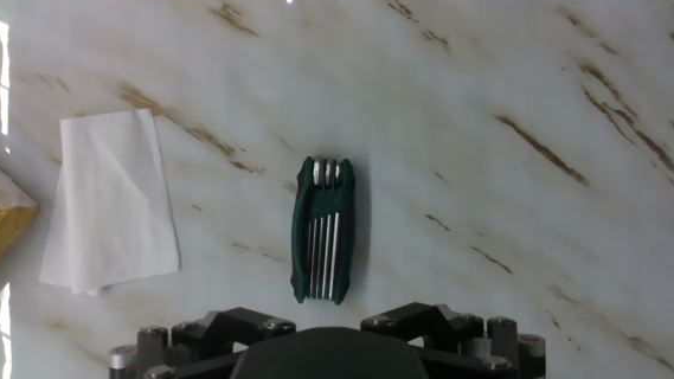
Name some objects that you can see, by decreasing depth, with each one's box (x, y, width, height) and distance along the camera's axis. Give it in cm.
1. white paper napkin: [39, 109, 140, 185], 41.6 cm
2. green folding hex key set: [291, 158, 64, 146], 40.7 cm

